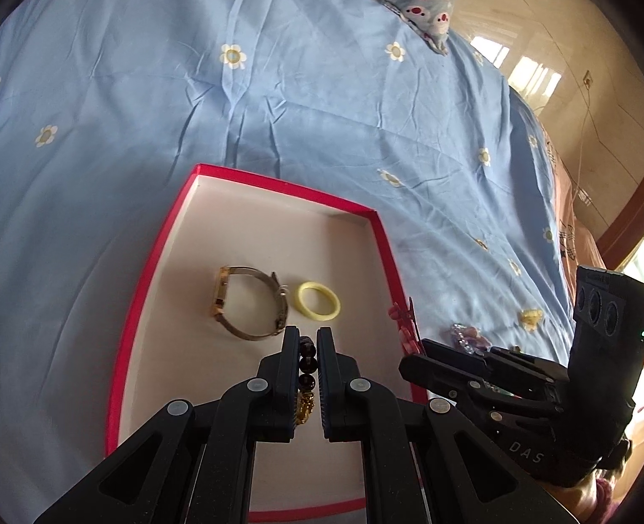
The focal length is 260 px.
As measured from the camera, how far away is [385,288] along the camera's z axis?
25.4 cm

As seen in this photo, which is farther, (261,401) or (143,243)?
(143,243)

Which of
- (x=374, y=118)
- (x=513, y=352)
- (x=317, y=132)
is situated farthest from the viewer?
(x=374, y=118)

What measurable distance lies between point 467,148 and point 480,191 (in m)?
0.109

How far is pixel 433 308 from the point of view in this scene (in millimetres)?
275

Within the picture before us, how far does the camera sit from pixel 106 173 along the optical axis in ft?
0.720

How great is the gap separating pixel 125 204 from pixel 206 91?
22.1 cm

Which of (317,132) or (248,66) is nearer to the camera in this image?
(248,66)

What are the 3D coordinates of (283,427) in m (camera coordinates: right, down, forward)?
(-0.011, 0.048, 0.064)

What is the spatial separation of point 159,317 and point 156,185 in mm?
171

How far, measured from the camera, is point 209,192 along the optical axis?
246 millimetres

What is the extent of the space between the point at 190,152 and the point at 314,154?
0.587 ft

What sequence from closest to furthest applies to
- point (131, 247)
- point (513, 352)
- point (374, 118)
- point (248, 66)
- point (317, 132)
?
point (513, 352), point (131, 247), point (248, 66), point (317, 132), point (374, 118)

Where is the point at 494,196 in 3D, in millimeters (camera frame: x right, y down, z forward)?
(445, -168, 545)

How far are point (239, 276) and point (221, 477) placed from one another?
0.571ft

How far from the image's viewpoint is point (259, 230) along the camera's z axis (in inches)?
9.63

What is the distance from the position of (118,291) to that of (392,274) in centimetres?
24.4

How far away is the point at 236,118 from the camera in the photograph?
33.9 cm

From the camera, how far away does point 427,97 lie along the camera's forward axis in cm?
44.5

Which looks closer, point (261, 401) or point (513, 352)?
point (261, 401)

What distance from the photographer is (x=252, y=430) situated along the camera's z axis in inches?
2.49

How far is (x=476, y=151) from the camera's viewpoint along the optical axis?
0.513 meters

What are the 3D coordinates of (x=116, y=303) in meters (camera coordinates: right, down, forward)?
(-0.148, 0.030, 0.143)
